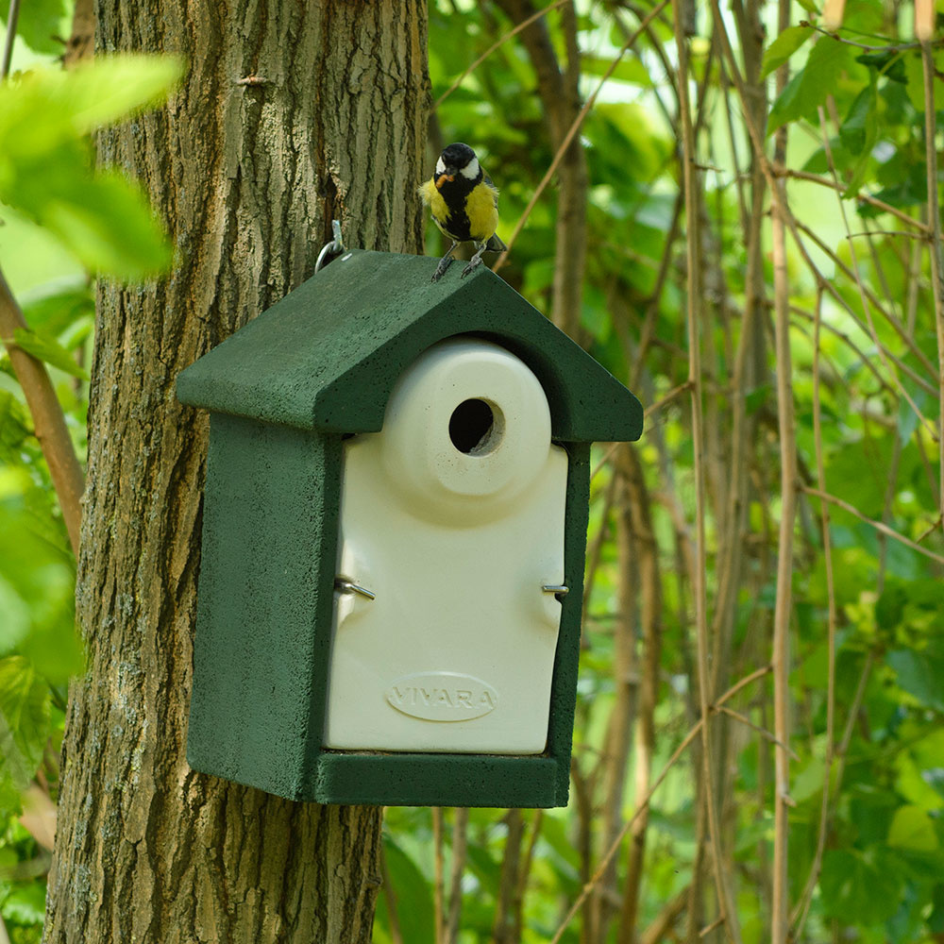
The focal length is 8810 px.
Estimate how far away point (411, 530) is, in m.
4.341
